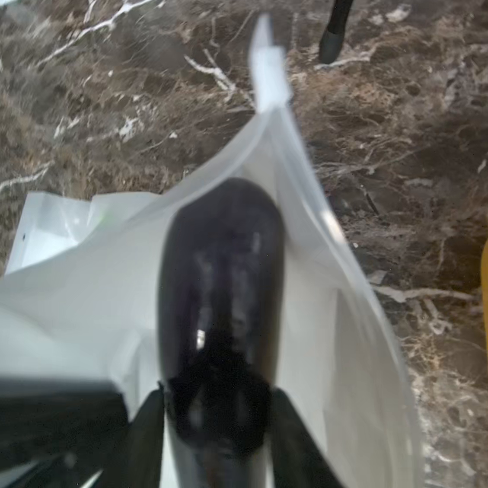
> In the image from the wrist camera, what shift lines the gripper up on the dark purple eggplant? Answer in millimetres.
right: 5 / up: 29
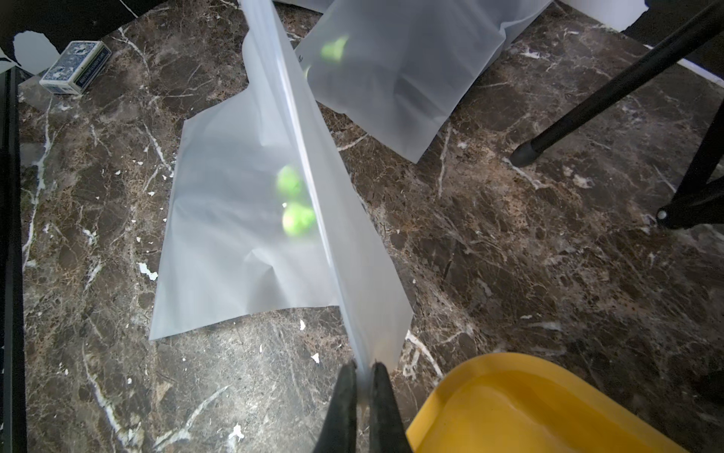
> In the image from the wrist camera, what shift lines the gripper up on the yellow bin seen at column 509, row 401? Answer in millimetres.
right: 106 / down: 91
